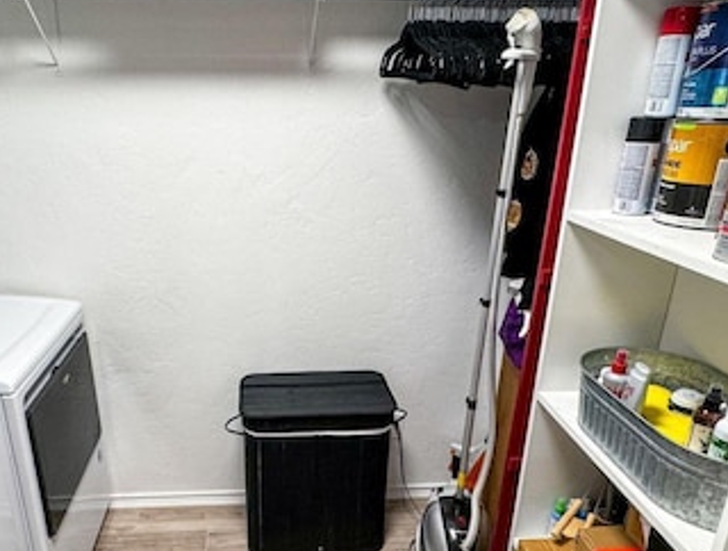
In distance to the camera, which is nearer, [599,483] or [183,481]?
[599,483]

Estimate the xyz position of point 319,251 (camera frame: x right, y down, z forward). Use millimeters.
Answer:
(-161, -69, 2040)

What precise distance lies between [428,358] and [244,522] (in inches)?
36.4

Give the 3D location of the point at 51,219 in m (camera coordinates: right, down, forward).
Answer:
(-1.01, -0.17, 1.87)

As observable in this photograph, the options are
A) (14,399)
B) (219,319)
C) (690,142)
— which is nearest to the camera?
(690,142)

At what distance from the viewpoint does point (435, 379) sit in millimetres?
2245

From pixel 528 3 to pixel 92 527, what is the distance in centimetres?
211

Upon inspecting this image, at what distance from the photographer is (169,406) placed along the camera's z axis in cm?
211

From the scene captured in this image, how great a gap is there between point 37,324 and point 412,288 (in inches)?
47.6

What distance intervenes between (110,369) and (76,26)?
110cm

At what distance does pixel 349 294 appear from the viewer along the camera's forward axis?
82.6 inches

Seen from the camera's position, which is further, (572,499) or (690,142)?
(572,499)

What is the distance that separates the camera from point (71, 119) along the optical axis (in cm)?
180

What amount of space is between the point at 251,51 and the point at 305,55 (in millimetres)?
162

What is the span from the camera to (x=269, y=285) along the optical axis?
80.5 inches

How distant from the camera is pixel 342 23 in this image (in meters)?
1.85

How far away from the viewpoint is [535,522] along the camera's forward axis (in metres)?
1.46

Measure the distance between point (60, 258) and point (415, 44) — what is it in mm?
1276

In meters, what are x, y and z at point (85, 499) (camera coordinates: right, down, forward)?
(-0.91, 0.74, 1.82)

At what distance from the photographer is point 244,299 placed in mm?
2046

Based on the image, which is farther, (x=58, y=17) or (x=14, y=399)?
(x=58, y=17)

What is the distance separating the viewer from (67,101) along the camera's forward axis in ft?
5.86

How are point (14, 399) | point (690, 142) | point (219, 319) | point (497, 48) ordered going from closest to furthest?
point (690, 142), point (14, 399), point (497, 48), point (219, 319)
